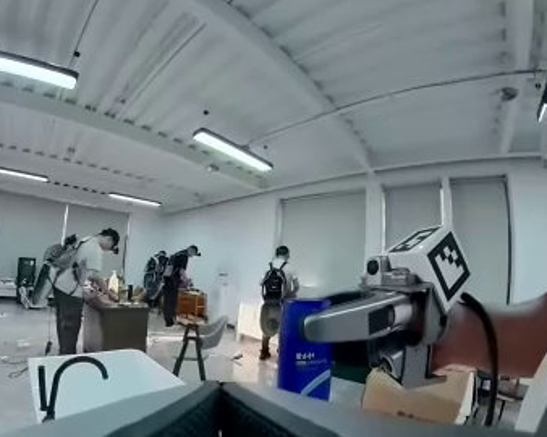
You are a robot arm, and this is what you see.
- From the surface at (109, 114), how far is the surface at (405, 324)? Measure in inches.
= 131.5
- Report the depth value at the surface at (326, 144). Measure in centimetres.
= 332.5
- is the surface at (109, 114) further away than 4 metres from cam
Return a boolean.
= False
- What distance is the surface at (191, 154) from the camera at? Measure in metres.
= 3.433
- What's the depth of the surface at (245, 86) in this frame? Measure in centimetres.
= 229.7
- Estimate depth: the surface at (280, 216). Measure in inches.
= 181.3
